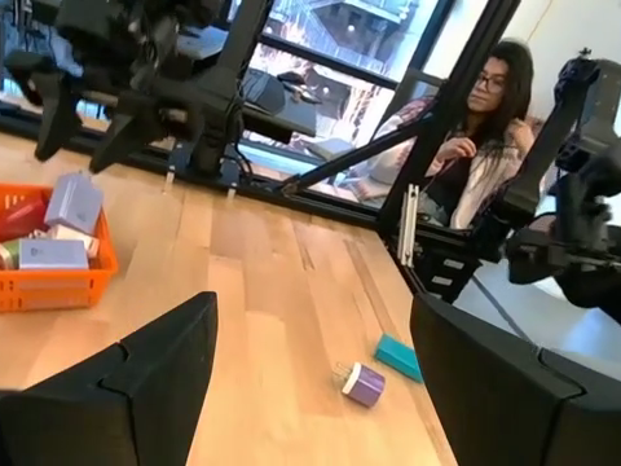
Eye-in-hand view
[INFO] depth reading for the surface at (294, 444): 36.6 centimeters
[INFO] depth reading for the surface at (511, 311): 282.8 centimeters
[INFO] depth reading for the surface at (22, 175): 54.2 centimeters
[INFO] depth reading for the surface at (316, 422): 39.7 centimeters
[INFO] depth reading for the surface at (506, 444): 7.2 centimeters
